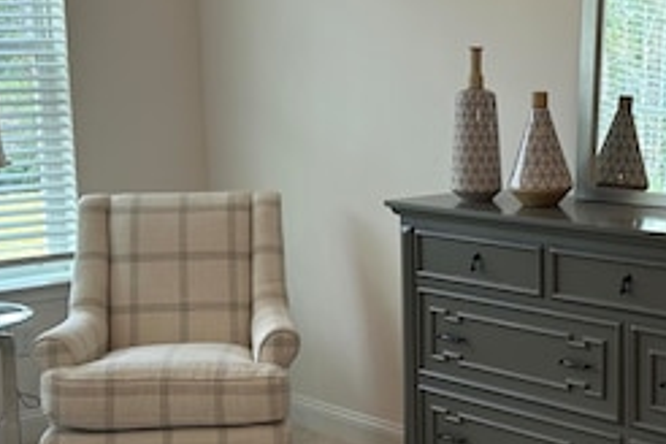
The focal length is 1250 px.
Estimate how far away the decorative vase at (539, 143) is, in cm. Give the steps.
Opposite edges: (548, 94), (520, 205)
Actual span ≈ 32.3 cm
Apparent span = √((548 − 520)² + (205 − 94)²) = 114 px
Distance = focal length × actual span ÷ apparent span = 1250 × 32.3 ÷ 114 = 354.2 cm
